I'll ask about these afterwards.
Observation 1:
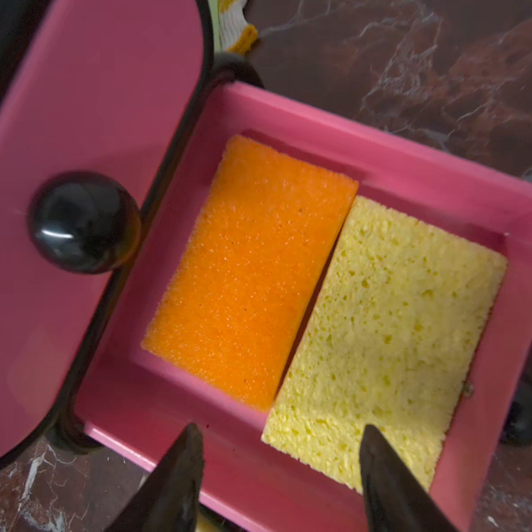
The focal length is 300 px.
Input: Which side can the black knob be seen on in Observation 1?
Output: left
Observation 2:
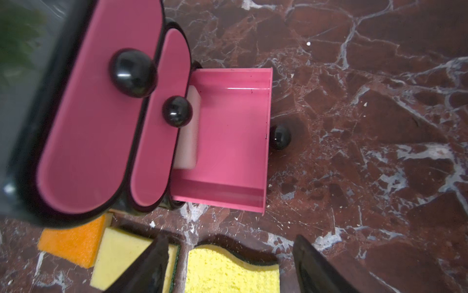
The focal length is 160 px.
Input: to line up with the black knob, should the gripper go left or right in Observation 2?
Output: left
